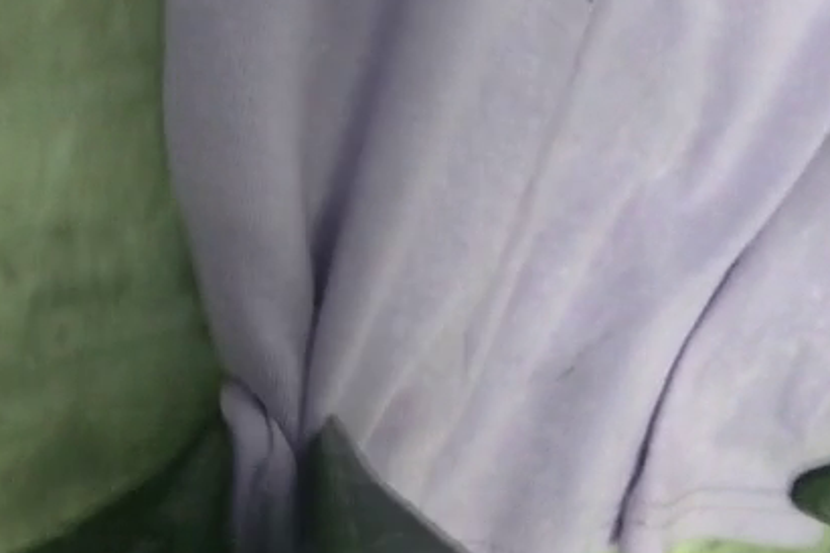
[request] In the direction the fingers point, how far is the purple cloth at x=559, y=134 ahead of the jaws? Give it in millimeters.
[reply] Roughly 50 millimetres.
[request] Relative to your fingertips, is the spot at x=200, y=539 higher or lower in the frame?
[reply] In the frame, the spot at x=200, y=539 appears lower than the fingertips.
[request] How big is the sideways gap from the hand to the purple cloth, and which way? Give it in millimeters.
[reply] Looks like 56 millimetres right.
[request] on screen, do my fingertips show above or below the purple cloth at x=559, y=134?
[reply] The fingertips appear below the purple cloth at x=559, y=134 in the shot.
